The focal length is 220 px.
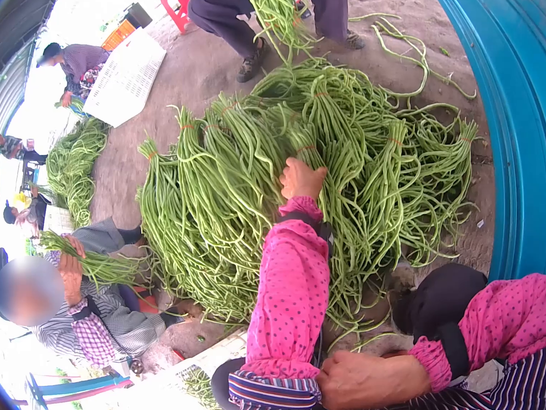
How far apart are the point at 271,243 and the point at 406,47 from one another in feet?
3.184

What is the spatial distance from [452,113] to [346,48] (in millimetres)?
500

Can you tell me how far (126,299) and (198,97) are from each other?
3.308 feet

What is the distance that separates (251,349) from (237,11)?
0.975 meters

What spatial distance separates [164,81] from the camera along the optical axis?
3.627ft

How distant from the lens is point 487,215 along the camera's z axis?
18.29 inches

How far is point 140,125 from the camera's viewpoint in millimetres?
1123

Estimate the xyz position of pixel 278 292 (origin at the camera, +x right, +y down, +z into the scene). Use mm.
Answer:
(5, 106, 255)

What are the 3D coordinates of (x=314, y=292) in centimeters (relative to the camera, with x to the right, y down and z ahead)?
(5.4, 11.7, 27.7)

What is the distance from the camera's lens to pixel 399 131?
51.6 cm

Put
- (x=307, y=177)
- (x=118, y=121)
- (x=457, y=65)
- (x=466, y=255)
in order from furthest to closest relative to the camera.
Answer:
(x=118, y=121)
(x=457, y=65)
(x=466, y=255)
(x=307, y=177)

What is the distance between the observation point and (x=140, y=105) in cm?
109.8

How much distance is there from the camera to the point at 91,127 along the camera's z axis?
1.247 m

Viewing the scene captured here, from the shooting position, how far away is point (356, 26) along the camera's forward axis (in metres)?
0.743

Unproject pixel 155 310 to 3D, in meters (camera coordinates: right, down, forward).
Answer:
(-0.567, 0.505, 0.867)

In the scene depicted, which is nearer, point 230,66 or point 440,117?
point 440,117

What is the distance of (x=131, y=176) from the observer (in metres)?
1.102

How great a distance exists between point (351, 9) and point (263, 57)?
575mm

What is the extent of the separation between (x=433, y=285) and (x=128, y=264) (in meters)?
0.868

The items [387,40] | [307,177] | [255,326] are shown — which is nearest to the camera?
[255,326]

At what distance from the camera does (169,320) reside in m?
0.703

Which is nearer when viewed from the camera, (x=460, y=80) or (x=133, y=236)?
(x=460, y=80)

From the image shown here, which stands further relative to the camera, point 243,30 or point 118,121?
point 118,121
